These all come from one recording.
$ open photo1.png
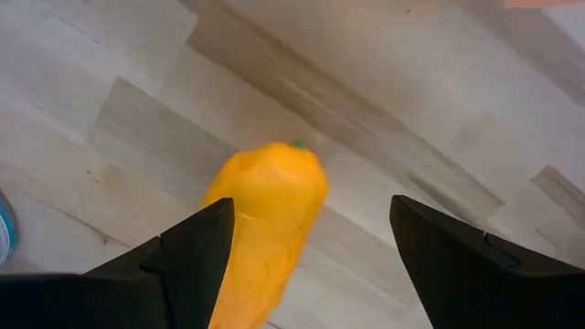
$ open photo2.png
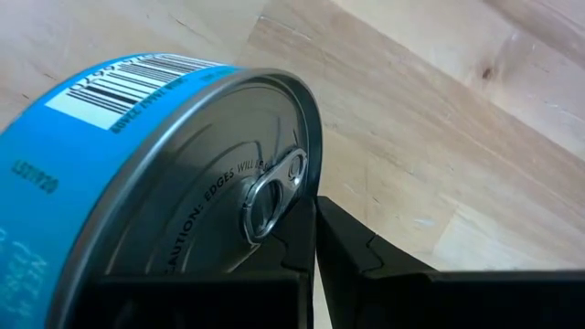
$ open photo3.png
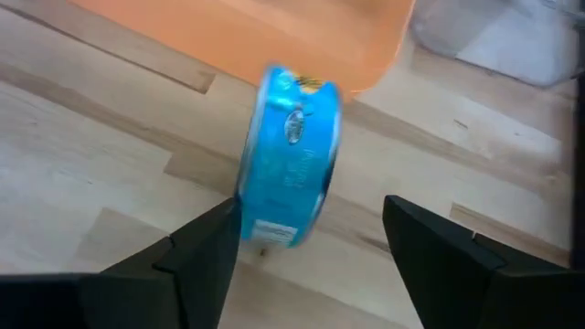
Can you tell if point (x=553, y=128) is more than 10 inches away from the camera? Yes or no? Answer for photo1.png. no
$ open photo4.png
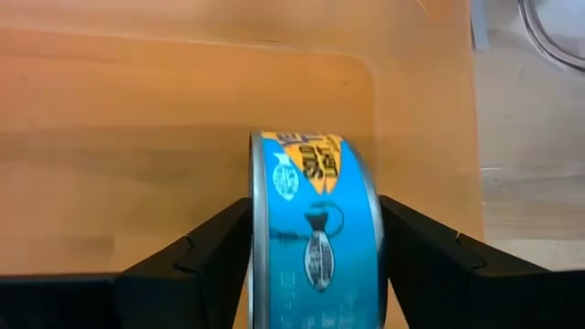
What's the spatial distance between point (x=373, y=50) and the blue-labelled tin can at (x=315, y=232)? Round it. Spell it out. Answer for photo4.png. five inches
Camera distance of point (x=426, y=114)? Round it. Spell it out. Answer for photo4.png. seven inches
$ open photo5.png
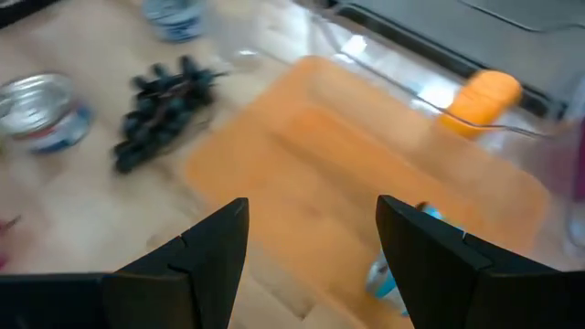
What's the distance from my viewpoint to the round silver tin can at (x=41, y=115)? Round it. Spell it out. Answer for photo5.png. twelve inches
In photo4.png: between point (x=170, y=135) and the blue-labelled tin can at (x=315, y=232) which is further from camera point (x=170, y=135)
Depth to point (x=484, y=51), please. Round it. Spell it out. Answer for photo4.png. seven inches
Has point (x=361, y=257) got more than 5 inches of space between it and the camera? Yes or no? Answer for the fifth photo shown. yes
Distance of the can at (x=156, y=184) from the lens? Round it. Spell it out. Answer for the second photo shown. three inches
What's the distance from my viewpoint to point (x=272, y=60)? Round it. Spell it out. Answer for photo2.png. four inches
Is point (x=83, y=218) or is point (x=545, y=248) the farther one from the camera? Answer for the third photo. point (x=545, y=248)
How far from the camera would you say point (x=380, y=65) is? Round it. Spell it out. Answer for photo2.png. five inches
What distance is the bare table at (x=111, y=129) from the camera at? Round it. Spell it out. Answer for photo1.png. six inches
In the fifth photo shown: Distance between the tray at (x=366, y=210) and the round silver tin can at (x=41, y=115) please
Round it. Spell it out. fourteen inches
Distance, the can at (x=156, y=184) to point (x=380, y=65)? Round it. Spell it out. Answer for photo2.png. four inches
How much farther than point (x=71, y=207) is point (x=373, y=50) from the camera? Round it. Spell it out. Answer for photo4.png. one inch
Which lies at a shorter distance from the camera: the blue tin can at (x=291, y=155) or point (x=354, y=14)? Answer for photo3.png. the blue tin can at (x=291, y=155)
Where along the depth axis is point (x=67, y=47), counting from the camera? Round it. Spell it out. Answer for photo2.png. four inches
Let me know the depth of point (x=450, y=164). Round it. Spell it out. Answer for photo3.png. eight inches
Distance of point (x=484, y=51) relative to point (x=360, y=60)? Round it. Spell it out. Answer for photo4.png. three inches
